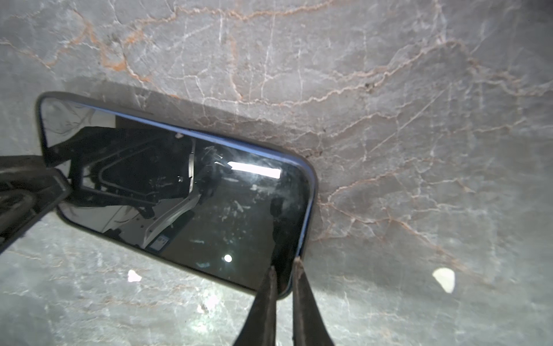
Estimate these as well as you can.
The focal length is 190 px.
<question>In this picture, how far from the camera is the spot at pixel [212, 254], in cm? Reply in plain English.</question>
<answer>The spot at pixel [212, 254] is at a depth of 10.7 cm.</answer>
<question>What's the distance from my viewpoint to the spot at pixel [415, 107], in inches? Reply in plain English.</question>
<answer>The spot at pixel [415, 107] lies at roughly 3.3 in from the camera.</answer>
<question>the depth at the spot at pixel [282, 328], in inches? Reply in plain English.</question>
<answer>Seen from the camera, the spot at pixel [282, 328] lies at a depth of 4.5 in.</answer>
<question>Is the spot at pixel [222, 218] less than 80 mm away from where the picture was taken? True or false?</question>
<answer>false</answer>
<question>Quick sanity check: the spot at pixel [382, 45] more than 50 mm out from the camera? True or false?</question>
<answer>true</answer>
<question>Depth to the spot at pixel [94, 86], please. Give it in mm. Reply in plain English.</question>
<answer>The distance between the lens and the spot at pixel [94, 86] is 110 mm.</answer>
